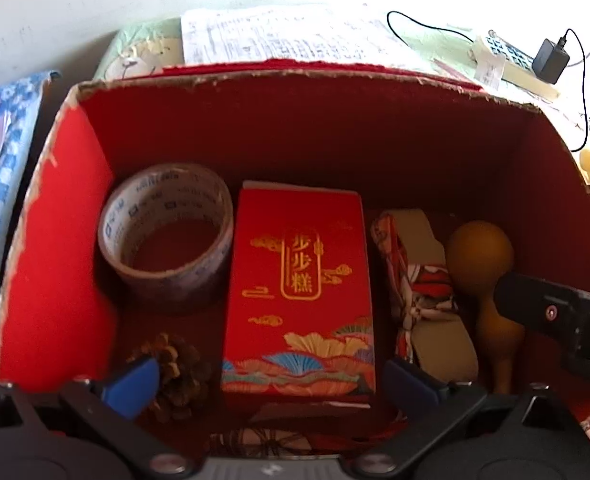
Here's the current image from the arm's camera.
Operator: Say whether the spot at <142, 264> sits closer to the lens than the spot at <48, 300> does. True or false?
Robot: False.
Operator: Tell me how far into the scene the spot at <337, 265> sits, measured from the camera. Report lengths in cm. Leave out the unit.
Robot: 20.6
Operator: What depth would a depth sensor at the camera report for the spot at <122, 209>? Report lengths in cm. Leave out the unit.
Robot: 21.0
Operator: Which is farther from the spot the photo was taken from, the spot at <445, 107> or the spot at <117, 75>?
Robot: spot at <117, 75>
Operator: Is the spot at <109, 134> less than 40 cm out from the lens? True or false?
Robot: True.
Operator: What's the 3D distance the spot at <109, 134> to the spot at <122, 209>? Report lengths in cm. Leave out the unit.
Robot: 5.1
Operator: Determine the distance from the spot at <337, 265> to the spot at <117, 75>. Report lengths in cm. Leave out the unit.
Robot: 36.5
